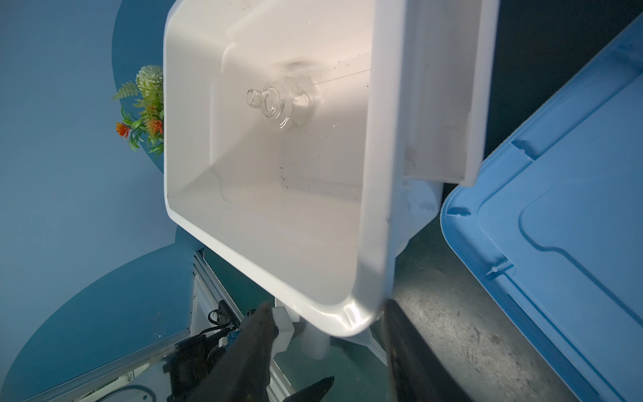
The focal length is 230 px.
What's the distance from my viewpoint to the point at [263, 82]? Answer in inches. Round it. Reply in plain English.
In this image, the depth of the point at [263, 82] is roughly 14 inches.
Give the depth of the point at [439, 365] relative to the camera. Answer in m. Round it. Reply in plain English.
In camera coordinates, the point at [439, 365] has a depth of 0.06 meters.
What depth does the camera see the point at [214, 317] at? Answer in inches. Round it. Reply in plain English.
The distance from the camera to the point at [214, 317] is 24 inches.
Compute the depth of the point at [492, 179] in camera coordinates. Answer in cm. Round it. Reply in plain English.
The point at [492, 179] appears at a camera distance of 20 centimeters.
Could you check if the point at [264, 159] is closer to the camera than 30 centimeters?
no
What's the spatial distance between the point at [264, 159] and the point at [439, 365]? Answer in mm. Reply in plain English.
Taking depth into account, the point at [264, 159] and the point at [439, 365] are 356 millimeters apart.
